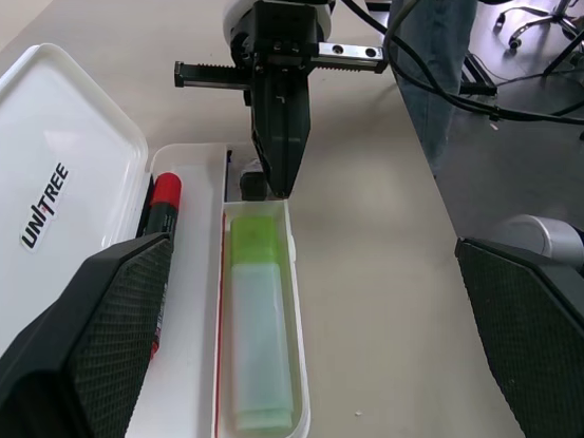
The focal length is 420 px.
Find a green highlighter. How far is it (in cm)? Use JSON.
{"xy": [261, 372], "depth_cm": 17.8}
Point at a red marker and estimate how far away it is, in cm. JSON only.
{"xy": [165, 203], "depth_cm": 24.2}
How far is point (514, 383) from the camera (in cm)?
7.8
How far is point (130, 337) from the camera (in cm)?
7.6
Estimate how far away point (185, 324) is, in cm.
20.1
